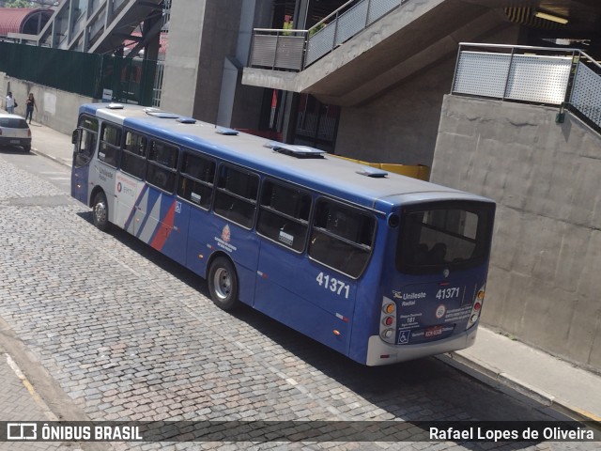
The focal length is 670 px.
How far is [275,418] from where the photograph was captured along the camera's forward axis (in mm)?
8125

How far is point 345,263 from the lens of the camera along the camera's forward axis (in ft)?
30.3

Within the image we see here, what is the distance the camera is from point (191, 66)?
2369 centimetres

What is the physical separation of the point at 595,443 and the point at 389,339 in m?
2.97

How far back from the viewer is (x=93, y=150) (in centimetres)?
1636

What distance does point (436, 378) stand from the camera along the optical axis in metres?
10.2

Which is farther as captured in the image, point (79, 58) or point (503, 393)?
point (79, 58)

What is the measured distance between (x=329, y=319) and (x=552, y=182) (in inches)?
190

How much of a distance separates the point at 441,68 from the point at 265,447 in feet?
39.2

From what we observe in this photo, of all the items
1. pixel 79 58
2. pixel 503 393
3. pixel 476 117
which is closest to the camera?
pixel 503 393

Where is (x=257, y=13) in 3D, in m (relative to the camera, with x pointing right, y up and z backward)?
(-1.45, 7.18, -22.81)

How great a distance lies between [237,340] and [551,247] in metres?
5.55

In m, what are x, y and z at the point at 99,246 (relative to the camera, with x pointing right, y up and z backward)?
(-4.41, -0.46, -14.72)

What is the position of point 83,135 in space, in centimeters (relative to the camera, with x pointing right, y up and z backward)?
(-544, 224, -1683)

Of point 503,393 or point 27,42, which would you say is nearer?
point 503,393

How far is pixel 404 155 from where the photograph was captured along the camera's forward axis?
1789 centimetres

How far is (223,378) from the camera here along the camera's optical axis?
29.6 ft

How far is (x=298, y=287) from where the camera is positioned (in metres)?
10.0

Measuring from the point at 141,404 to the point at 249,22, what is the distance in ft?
57.8

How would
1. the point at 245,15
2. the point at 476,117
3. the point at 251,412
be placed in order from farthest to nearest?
the point at 245,15
the point at 476,117
the point at 251,412

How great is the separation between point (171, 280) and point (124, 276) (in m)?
0.89

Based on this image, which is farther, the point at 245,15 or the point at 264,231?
the point at 245,15

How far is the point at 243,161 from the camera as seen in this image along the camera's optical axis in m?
11.4
